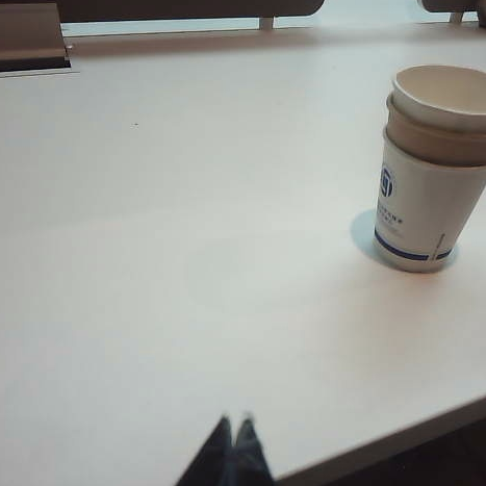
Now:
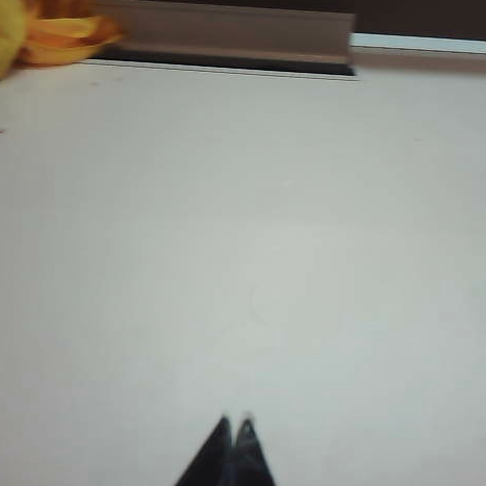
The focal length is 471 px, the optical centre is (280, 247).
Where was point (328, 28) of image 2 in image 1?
[32, 21]
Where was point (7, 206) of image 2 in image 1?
out of view
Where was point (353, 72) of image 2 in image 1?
[69, 63]
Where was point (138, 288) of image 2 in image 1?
out of view
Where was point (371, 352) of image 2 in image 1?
[77, 347]
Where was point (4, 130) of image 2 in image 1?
out of view
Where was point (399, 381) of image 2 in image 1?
[106, 366]
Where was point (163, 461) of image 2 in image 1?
out of view
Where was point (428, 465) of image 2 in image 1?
[131, 437]
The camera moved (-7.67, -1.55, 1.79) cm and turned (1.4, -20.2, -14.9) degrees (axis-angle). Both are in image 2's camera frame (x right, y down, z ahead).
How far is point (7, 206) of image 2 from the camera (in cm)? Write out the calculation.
Same point in image 1: out of view, so can't triangulate
Depth ≈ 35.5 cm
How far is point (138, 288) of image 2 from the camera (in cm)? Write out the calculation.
Same point in image 1: out of view, so can't triangulate
Depth ≈ 29.3 cm
